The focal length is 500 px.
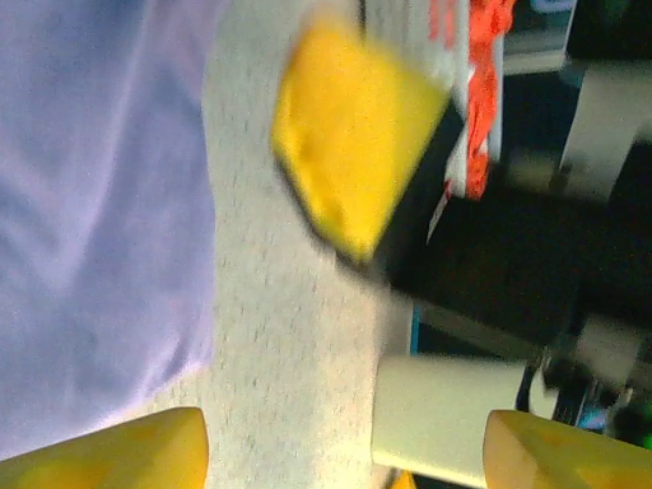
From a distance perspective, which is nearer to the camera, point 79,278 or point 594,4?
point 594,4

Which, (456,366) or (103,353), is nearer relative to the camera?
(103,353)

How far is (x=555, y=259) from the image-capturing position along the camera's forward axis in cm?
13.5

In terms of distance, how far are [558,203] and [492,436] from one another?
0.083 m

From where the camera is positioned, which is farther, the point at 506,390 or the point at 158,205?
the point at 506,390

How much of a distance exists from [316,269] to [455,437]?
24.6 centimetres

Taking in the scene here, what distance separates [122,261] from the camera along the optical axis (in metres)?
0.204

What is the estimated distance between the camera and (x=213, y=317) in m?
0.283

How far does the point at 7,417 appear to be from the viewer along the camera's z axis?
0.158 metres

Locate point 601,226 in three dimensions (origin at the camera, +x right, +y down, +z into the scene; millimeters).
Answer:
(76, -5, 133)

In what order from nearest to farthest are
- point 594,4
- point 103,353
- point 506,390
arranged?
point 594,4 → point 103,353 → point 506,390

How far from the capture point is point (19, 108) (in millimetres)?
155

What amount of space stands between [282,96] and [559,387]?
126 mm

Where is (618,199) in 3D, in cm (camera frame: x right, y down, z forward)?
(7.8, -1.2, 13.1)

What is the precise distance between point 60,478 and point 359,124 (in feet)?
0.317

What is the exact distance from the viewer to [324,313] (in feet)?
1.383

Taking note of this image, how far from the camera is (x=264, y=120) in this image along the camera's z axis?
1.082ft

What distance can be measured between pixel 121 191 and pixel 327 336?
0.867ft

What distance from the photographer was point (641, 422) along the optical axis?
19.6 cm

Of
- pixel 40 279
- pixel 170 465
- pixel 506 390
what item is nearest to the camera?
pixel 170 465

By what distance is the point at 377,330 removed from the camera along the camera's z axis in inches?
21.68

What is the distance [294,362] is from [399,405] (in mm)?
205

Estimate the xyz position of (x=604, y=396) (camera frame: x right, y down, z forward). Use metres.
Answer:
(0.090, 0.049, 0.156)
